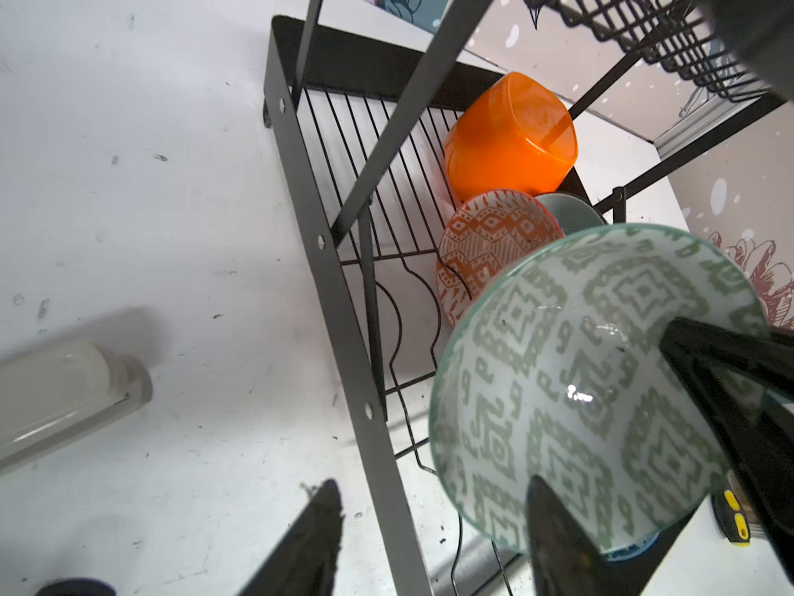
Prompt: does the grey-green patterned bowl located at (560, 400) fall within 7 centimetres of gripper tips
[A] No
[B] Yes
Response: [A]

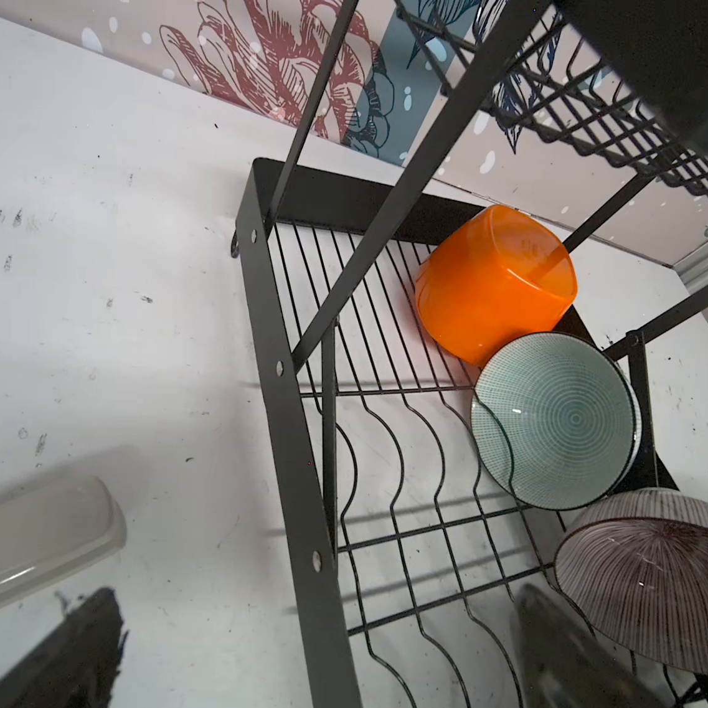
Prompt: does the dish rack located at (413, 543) fall within 50 centimetres of gripper tips
[A] Yes
[B] No
Response: [A]

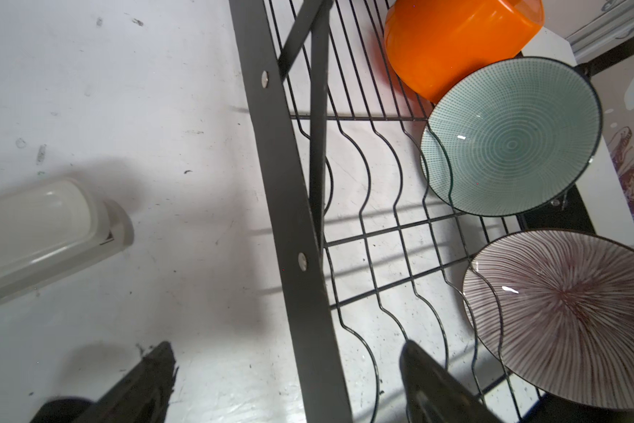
Prompt: does the grey striped bowl located at (561, 277) fall within 41 centimetres of gripper tips
[A] No
[B] Yes
Response: [B]

